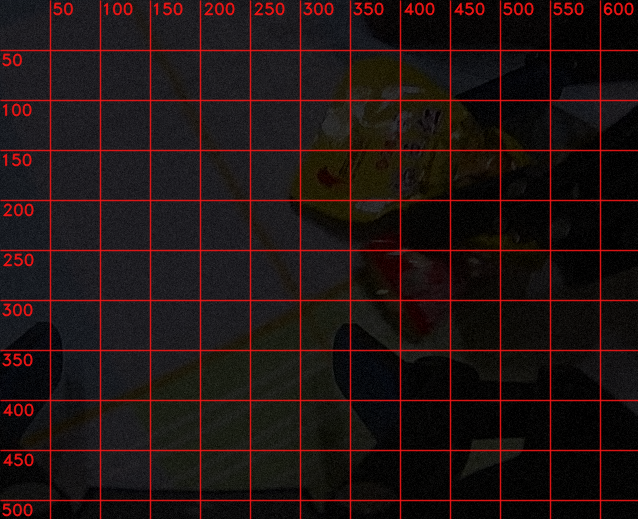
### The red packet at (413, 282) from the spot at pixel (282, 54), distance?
11.6 centimeters

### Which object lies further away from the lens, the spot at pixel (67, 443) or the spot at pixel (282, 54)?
the spot at pixel (282, 54)

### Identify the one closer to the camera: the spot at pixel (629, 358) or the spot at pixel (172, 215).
the spot at pixel (172, 215)

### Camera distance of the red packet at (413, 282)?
21.1 centimeters

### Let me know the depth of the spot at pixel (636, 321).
25.7 centimeters

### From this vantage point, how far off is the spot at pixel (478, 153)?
22.5 centimeters

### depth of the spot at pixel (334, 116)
22.9 centimeters

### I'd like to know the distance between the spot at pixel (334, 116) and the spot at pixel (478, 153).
6.1 centimeters

